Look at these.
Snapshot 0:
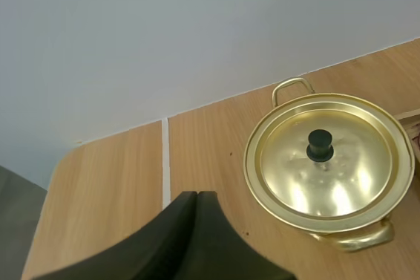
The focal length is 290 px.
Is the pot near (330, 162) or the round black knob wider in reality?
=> pot
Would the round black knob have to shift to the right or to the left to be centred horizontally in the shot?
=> left
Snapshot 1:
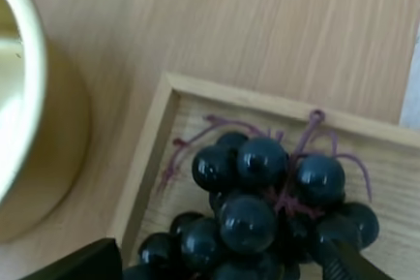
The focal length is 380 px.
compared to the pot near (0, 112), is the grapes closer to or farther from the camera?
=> closer
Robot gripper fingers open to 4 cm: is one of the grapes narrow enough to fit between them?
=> Yes
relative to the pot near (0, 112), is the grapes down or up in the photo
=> down
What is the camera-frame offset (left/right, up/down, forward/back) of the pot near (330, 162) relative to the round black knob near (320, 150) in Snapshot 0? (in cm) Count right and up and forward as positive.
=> 1.2, -1.3, 0.8
